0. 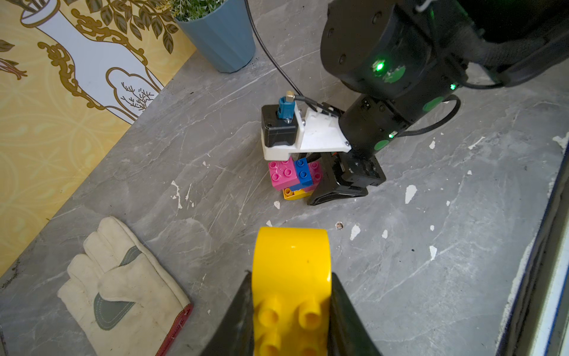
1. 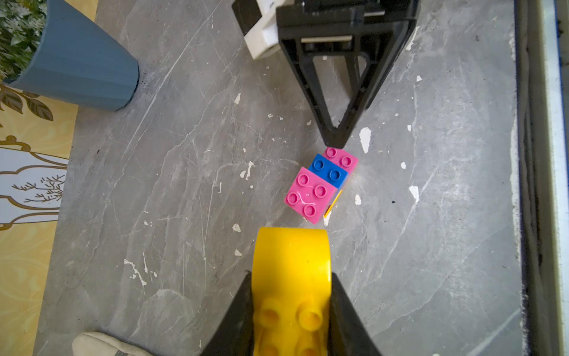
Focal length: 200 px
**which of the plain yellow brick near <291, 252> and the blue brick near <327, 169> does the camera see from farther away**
The blue brick.

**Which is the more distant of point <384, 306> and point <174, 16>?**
Point <174, 16>.

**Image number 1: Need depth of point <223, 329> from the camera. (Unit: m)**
Around 0.065 m.

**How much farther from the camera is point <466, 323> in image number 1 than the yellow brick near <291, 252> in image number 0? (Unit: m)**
0.097 m.

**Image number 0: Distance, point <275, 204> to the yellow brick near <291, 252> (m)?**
Around 0.238 m.

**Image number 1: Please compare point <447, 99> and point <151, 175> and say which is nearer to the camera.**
Point <447, 99>.

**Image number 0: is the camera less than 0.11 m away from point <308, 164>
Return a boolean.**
False

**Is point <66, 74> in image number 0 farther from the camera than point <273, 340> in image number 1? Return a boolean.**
True

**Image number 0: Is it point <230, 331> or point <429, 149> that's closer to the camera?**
Point <230, 331>.

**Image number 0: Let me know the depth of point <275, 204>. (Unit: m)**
Around 0.315 m.

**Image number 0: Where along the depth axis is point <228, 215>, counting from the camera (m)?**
Around 0.327 m.

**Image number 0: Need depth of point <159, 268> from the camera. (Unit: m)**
Around 0.314 m.

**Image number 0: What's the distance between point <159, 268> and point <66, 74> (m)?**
Around 0.388 m.

